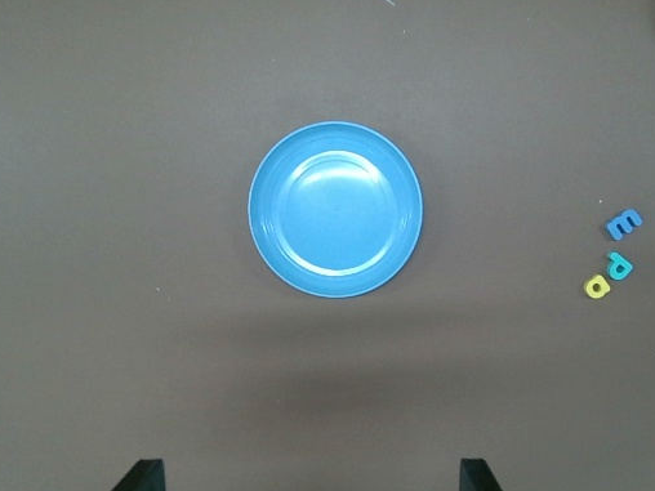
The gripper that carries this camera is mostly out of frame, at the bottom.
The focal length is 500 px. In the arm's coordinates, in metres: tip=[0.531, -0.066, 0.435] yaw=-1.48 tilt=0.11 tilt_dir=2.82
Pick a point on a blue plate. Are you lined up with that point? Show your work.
Blue plate: at (334, 210)
Where the gripper would land: (353, 265)
Gap right in the picture: about -0.020 m
Gap up in the picture: about 0.063 m
Picture right, in the arm's axes = (cos(yaw), sin(yaw)) = (cos(-1.48), sin(-1.48)) = (0.091, -0.996)
Picture up, in the arm's axes = (-sin(yaw), cos(yaw)) = (0.996, 0.091)
Move = gap right * picture right + gap up * picture up = -0.020 * (0.091, -0.996) + 0.063 * (0.996, 0.091) = (0.061, 0.026) m
Goal = tip + move = (0.531, -0.066) + (0.061, 0.026) = (0.592, -0.040) m
Distance to move = sqrt(0.061^2 + 0.026^2) = 0.066 m
Lined up (within 0.02 m)? 0.066 >= 0.02, so no
